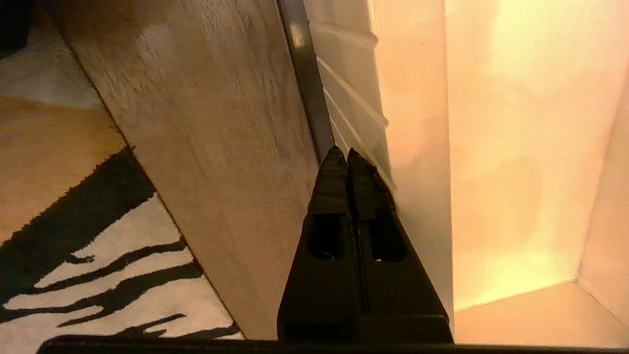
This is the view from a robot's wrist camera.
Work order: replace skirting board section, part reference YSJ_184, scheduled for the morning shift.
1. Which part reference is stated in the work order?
The part reference stated in the work order is YSJ_184.
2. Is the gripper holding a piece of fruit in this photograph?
No, the gripper is not holding a piece of fruit.
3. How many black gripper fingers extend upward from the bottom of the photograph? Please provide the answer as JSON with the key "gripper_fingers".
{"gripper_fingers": 2}
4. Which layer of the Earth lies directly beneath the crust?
The mantle lies directly beneath the Earth's crust.
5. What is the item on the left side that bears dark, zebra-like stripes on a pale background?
A patterned rug.
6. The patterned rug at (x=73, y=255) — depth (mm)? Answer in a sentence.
Its depth is about 546 mm.
